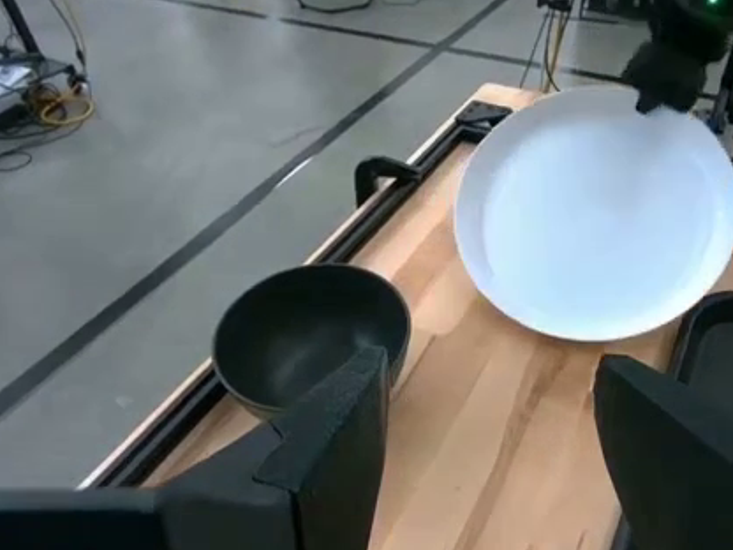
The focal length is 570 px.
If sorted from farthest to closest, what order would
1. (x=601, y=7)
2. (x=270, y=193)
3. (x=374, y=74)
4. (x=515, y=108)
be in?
(x=374, y=74) > (x=270, y=193) > (x=601, y=7) > (x=515, y=108)

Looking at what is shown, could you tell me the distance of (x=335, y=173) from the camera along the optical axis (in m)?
2.267

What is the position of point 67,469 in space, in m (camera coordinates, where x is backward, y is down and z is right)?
(-1.457, 0.465, -0.705)

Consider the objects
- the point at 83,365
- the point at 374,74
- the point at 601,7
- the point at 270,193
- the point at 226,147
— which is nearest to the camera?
the point at 601,7

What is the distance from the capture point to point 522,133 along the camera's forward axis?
53.7cm

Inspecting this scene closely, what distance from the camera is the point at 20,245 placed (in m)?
2.142

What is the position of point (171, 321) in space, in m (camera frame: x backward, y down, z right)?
(-1.779, 0.139, -0.569)

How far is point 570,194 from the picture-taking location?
0.524 metres

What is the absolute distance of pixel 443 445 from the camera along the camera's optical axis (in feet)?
1.442

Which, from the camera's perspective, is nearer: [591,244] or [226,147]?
[591,244]

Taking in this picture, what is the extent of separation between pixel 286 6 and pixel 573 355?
371.8 cm

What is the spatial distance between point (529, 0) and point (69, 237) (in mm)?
2917

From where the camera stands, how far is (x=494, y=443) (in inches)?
17.05

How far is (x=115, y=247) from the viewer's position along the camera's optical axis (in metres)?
2.077

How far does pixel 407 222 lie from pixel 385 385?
55.3 centimetres

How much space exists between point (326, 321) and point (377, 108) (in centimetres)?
227.3

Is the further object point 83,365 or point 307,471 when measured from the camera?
point 83,365

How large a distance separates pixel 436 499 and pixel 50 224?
7.171 ft

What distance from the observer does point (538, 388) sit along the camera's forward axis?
1.523 ft

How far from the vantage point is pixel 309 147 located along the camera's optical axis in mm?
2436

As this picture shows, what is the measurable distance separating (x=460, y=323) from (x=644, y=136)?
0.243 meters

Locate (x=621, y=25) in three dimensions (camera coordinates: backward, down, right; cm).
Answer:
(-317.9, -147.2, 149.8)
